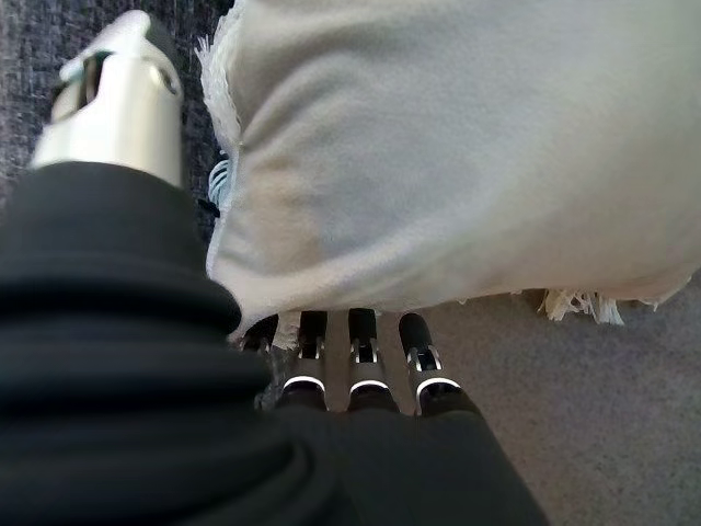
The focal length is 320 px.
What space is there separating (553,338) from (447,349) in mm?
119

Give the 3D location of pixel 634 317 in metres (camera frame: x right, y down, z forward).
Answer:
(0.294, 0.047, 0.294)

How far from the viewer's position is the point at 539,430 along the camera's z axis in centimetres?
36.2

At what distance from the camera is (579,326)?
0.324 m

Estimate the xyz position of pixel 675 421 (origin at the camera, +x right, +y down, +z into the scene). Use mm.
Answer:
(326, 142, 280)

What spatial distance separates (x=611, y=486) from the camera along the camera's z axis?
0.322m

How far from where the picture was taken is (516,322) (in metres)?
0.364

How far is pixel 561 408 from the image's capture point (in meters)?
0.344

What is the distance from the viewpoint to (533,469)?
1.224 feet

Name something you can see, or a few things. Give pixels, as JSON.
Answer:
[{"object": "cushion", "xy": [460, 153]}]

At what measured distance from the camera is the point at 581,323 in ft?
1.062

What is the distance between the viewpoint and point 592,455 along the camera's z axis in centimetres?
33.1
